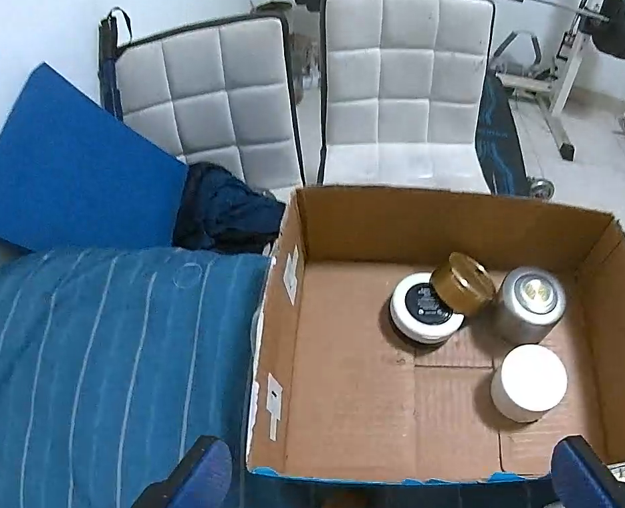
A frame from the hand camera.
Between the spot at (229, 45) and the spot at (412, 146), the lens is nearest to the spot at (229, 45).
